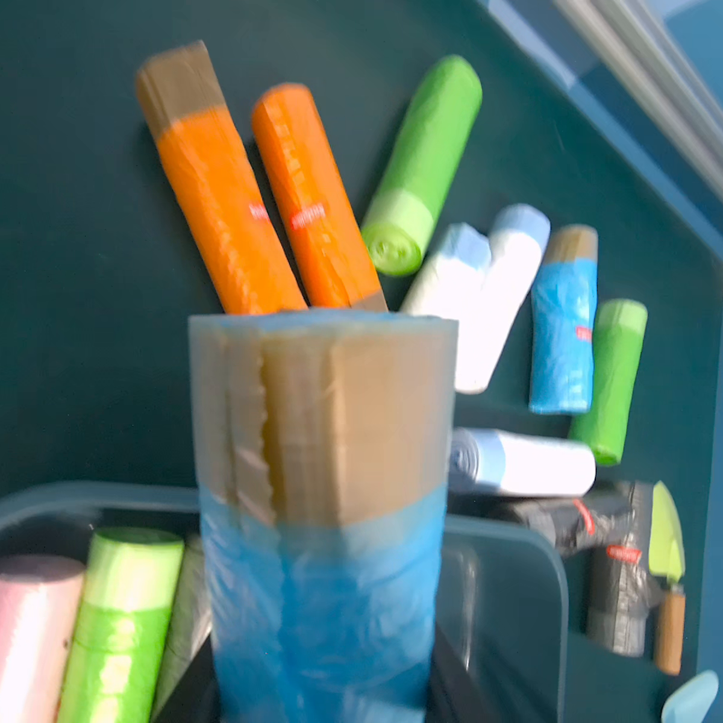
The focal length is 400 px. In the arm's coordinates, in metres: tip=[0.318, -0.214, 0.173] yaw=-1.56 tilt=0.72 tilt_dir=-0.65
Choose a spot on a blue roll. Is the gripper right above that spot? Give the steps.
Blue roll: at (564, 297)
Spot straight below the gripper: (189, 499)
Offset right in the image ≈ 0.285 m
Offset up in the image ≈ 0.136 m
Image right, in the arm's axes = (cos(yaw), sin(yaw)) = (cos(-1.56), sin(-1.56)) = (0.011, -1.000)
Image up, in the arm's axes = (-sin(yaw), cos(yaw)) = (1.000, 0.011)
Move = offset right * image right + offset up * image up = 0.285 * (0.011, -1.000) + 0.136 * (1.000, 0.011) = (0.139, -0.284) m
Goal = tip + move = (0.318, -0.214) + (0.139, -0.284) = (0.457, -0.498) m
Distance to move = sqrt(0.139^2 + (-0.284)^2) = 0.316 m
Lined up (within 0.02 m)? 0.316 >= 0.02, so no
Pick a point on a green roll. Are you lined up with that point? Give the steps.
Green roll: at (408, 199)
Spot straight below the gripper: (189, 499)
Offset right in the image ≈ 0.123 m
Offset up in the image ≈ 0.175 m
Image right, in the arm's axes = (cos(yaw), sin(yaw)) = (cos(-1.56), sin(-1.56)) = (0.011, -1.000)
Image up, in the arm's axes = (-sin(yaw), cos(yaw)) = (1.000, 0.011)
Move = offset right * image right + offset up * image up = 0.123 * (0.011, -1.000) + 0.175 * (1.000, 0.011) = (0.176, -0.121) m
Goal = tip + move = (0.318, -0.214) + (0.176, -0.121) = (0.494, -0.335) m
Distance to move = sqrt(0.176^2 + (-0.121)^2) = 0.214 m
Lined up (within 0.02 m)? 0.214 >= 0.02, so no
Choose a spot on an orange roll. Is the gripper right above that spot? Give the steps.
Orange roll: at (335, 267)
Spot straight below the gripper: (189, 499)
Offset right in the image ≈ 0.071 m
Offset up in the image ≈ 0.125 m
Image right, in the arm's axes = (cos(yaw), sin(yaw)) = (cos(-1.56), sin(-1.56)) = (0.011, -1.000)
Image up, in the arm's axes = (-sin(yaw), cos(yaw)) = (1.000, 0.011)
Move = offset right * image right + offset up * image up = 0.071 * (0.011, -1.000) + 0.125 * (1.000, 0.011) = (0.126, -0.070) m
Goal = tip + move = (0.318, -0.214) + (0.126, -0.070) = (0.444, -0.284) m
Distance to move = sqrt(0.126^2 + (-0.070)^2) = 0.144 m
Lined up (within 0.02 m)? 0.144 >= 0.02, so no
